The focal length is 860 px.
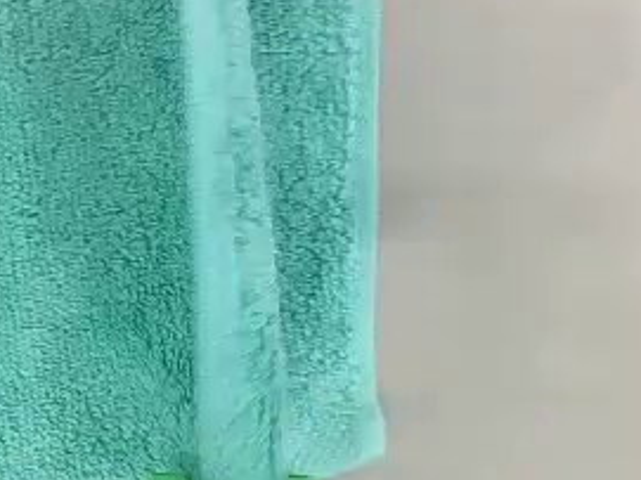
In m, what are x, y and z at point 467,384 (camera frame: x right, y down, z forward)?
(0.038, 0.036, 0.215)

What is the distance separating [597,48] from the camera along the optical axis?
0.690 feet

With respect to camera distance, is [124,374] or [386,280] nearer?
[124,374]

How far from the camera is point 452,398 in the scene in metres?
0.215

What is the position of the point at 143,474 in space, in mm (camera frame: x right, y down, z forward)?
(-37, 50, 174)

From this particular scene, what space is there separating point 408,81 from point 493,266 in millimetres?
51

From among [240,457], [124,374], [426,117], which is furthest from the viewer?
[426,117]

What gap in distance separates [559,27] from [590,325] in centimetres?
7.9

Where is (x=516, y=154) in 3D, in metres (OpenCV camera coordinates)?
(0.049, -0.021, 0.208)

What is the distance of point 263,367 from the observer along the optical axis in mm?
153

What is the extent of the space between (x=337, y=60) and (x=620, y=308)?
10.6 cm

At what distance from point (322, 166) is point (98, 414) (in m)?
0.072

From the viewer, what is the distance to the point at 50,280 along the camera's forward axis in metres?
0.164

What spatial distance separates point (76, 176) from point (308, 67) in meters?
0.055

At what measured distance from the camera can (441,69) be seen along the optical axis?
198mm

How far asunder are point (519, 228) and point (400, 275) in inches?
1.33

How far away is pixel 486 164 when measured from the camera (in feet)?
0.675

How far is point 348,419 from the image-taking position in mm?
203

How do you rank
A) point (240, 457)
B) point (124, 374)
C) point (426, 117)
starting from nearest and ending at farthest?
point (240, 457)
point (124, 374)
point (426, 117)

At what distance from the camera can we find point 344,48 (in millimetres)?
185

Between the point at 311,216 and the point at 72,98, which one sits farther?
the point at 311,216

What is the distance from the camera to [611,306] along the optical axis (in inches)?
8.88

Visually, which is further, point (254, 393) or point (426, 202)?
point (426, 202)
